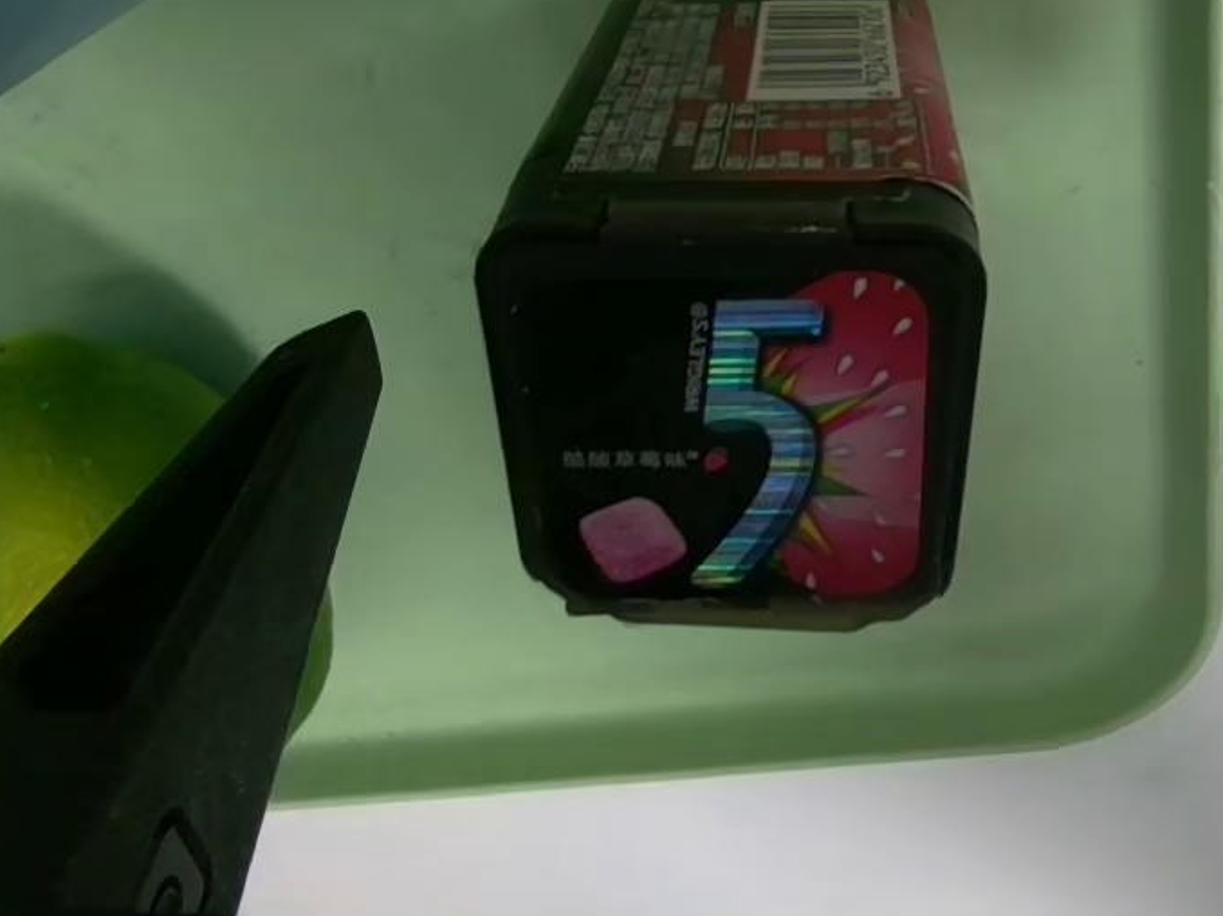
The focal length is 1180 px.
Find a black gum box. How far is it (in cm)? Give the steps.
Location: (733, 273)
Endpoints: (480, 299), (983, 299)
Apparent size = 983 - 480 = 503 px
True size ~ 4.1 cm
Distance = focal length * true size / apparent size = 1180 * 4.1 / 503 = 9.6 cm
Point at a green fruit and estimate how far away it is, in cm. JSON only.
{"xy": [35, 430], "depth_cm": 15.8}
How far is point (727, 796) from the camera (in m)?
0.26
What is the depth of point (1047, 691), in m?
0.23
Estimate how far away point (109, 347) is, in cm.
17.1
